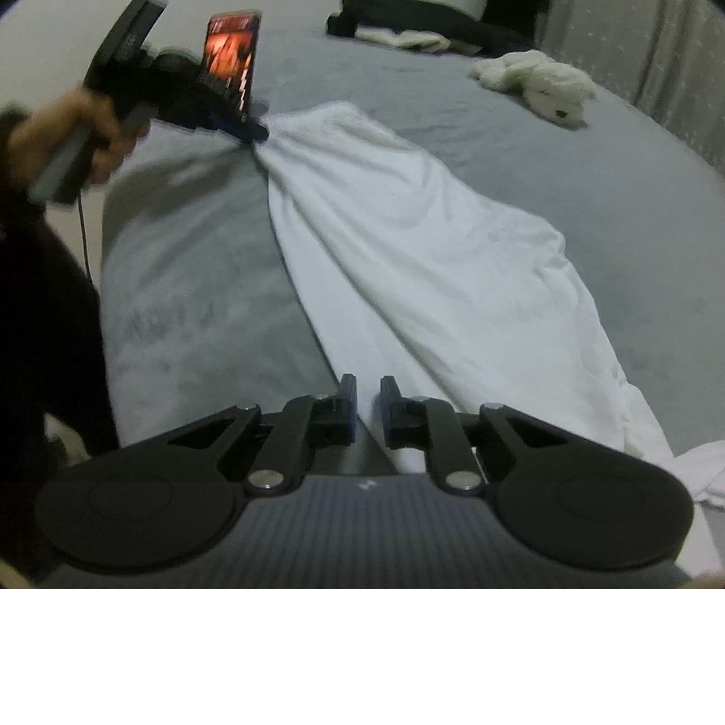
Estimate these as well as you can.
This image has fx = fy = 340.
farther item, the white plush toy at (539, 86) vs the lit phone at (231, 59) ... The white plush toy.
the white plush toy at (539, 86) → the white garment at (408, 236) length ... 0.487 m.
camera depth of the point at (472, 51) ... 0.795 m.
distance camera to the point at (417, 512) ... 0.046 m.
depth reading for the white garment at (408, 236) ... 0.238 m.
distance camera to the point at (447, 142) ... 0.353 m.
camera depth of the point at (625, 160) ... 0.427 m.
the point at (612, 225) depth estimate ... 0.289 m.
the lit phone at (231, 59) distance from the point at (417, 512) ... 0.467 m.
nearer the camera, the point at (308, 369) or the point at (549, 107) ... The point at (308, 369).
